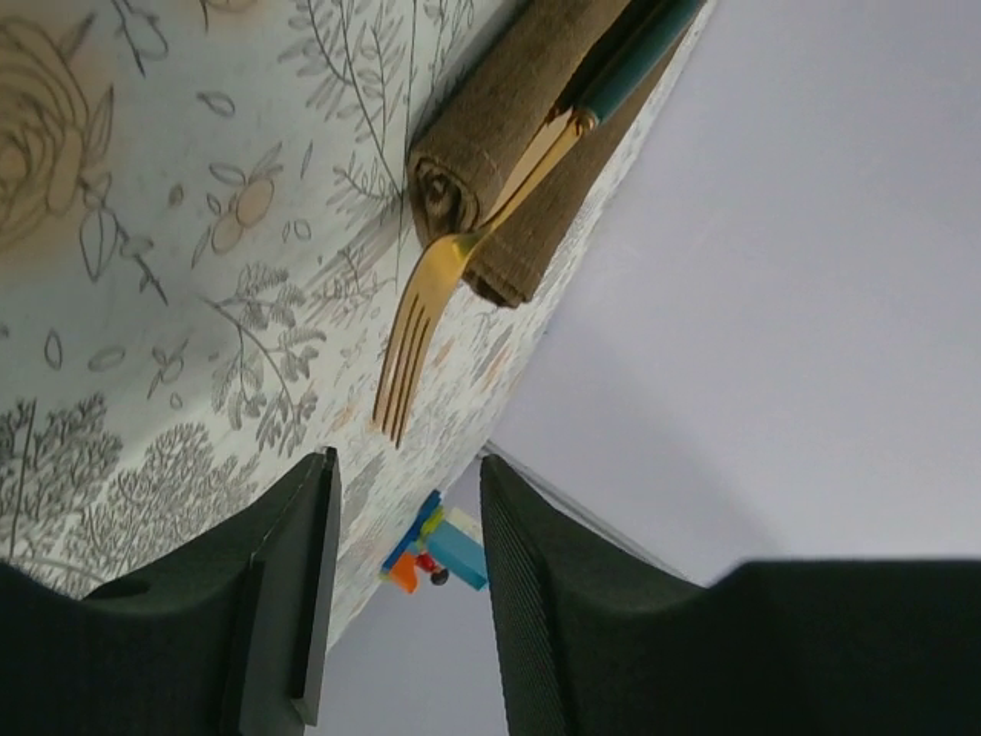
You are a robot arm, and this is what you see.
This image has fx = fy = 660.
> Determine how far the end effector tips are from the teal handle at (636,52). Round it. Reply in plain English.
Distance from the claw tips to the teal handle at (636,52) is estimated at 14 cm.
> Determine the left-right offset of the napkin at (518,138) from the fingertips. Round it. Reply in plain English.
The left-right offset of the napkin at (518,138) with respect to the end effector is 3 cm right.
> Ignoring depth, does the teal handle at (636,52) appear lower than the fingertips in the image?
No.
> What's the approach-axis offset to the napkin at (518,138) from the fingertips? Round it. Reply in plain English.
In the pointing direction, the distance still to close between the jaws and the napkin at (518,138) is 6 cm.
